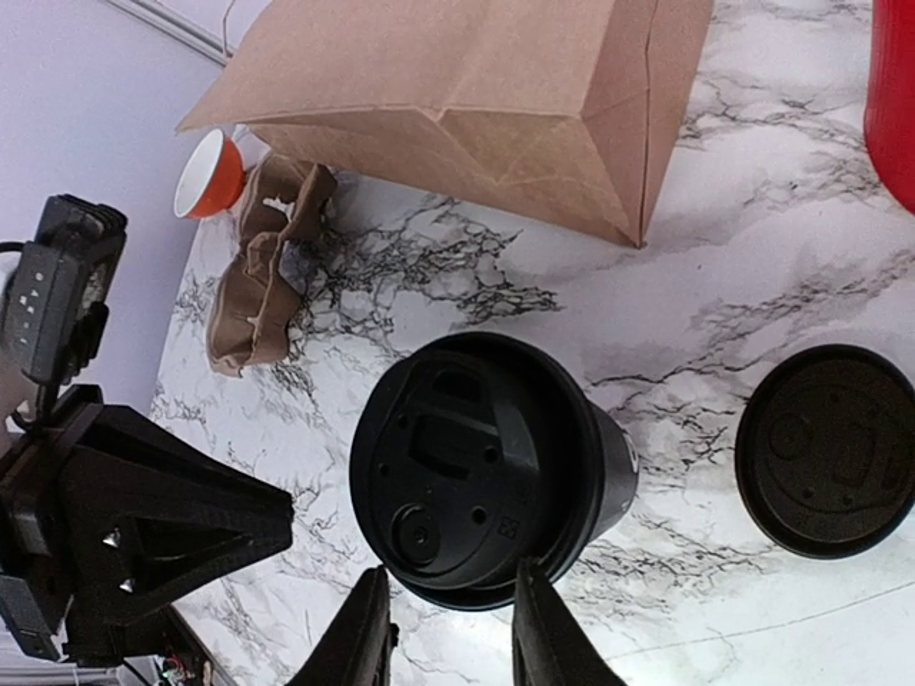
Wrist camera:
Input: To bring the black lid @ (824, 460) to the cup, should the robot move it toward the left or the right side of the image?
Options: right | left
Output: left
Input: What direction should the gripper shift laterally to get closer to the brown paper bag @ (535, 107)?
Options: left | right
Output: right
Input: Hey, if I want the gripper to keep clear of the brown paper bag @ (535, 107), should it head down or up in the picture?
Options: down | up
Output: down
Input: Picture-wise, does getting the brown paper bag @ (535, 107) to the cup require moving it down or up?
Options: up | down
Output: down
Input: In this photo, would you say the brown paper bag @ (535, 107) is down or up from the black lid?
Options: down | up
Output: up
